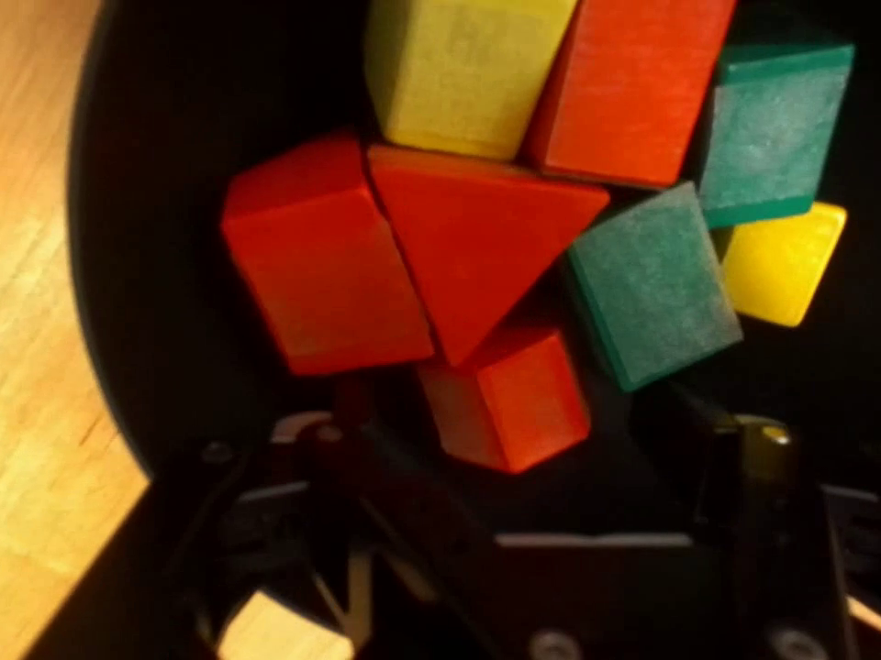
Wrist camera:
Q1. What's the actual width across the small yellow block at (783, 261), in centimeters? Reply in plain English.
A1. 2.2 cm wide.

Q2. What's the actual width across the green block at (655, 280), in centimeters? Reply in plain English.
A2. 2.9 cm wide.

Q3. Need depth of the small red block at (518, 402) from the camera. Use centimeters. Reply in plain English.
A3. Estimated at 14.2 cm.

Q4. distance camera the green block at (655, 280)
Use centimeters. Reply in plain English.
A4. Around 13.7 cm.

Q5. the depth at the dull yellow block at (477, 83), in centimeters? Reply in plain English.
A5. Maybe 11.4 cm.

